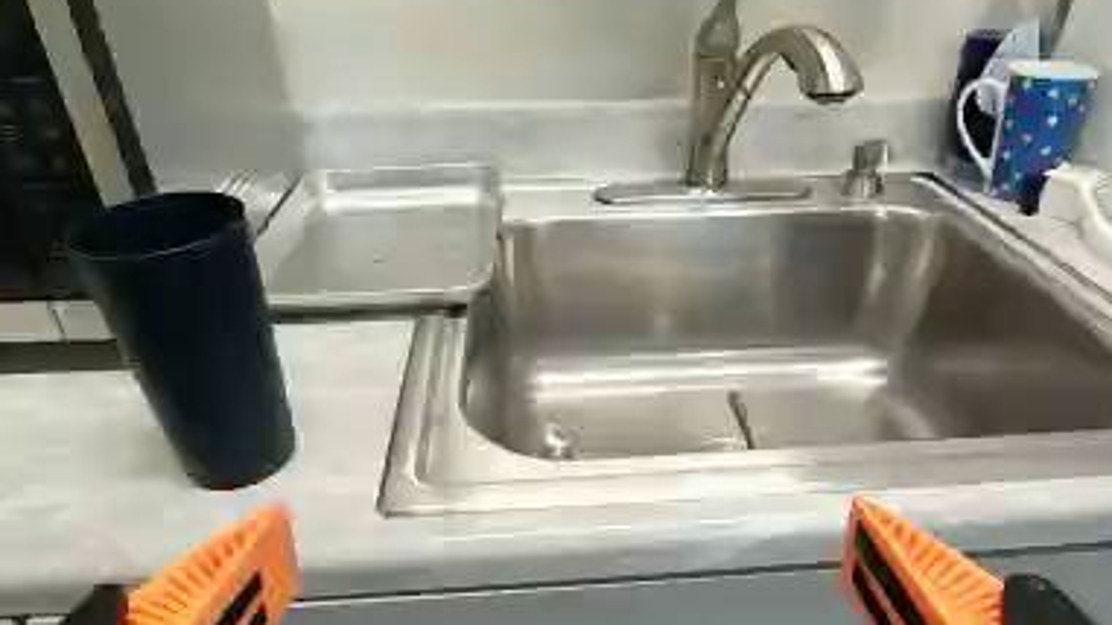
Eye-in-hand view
An arrow in the image starts at the blue patterned mug and ends at the dark cup. Ignoring vertical movement, which way does it point, left or right? Return JSON.
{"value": "left"}

If the blue patterned mug tows the dark cup behind it, which way is the pair heading in the image, right or left? Return JSON.
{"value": "right"}

If the picture loses rows of pixels from its top, does the blue patterned mug outlast the dark cup? Return JSON.
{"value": "no"}

